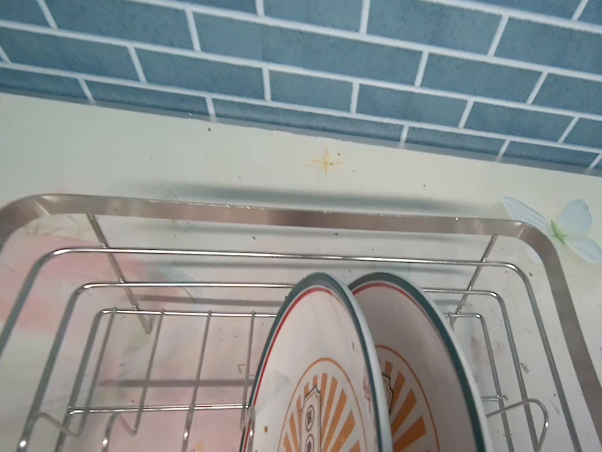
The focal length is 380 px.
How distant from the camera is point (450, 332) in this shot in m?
0.11

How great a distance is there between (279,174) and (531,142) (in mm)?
304

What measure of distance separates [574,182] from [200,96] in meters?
0.43

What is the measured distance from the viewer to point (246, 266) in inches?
13.32

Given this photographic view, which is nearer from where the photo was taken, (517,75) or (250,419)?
(250,419)

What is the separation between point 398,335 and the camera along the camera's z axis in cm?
14.3

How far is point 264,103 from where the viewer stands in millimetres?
454

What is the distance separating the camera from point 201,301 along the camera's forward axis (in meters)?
0.32

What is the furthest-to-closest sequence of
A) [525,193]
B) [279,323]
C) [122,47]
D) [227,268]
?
[122,47], [525,193], [227,268], [279,323]

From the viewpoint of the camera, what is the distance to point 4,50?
45.7cm

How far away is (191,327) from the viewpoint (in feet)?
1.00

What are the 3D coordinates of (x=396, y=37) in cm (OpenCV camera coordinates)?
(9.4, -16.4, 37.5)

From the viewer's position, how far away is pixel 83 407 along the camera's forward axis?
10.70 inches

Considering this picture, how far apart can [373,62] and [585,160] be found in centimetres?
29.7

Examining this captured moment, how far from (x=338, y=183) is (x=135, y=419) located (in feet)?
0.84

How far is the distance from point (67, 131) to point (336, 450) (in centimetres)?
39.7

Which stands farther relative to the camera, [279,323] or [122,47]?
[122,47]

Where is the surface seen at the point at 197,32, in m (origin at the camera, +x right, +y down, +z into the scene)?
(-0.088, -0.164, 0.408)

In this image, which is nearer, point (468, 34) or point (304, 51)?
point (468, 34)

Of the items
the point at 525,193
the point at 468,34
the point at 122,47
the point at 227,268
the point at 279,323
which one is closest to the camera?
the point at 279,323

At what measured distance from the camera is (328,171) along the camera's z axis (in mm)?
404

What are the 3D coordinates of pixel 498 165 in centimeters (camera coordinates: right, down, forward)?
(22.8, -6.4, 41.3)
